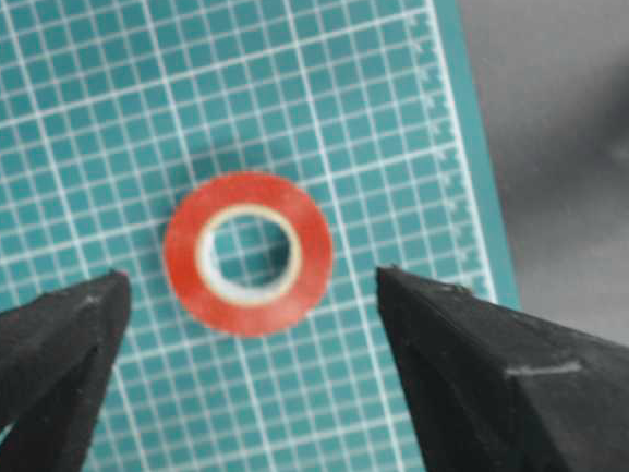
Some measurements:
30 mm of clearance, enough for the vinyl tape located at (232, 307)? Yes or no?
No.
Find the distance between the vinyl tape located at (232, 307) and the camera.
About 256 mm.
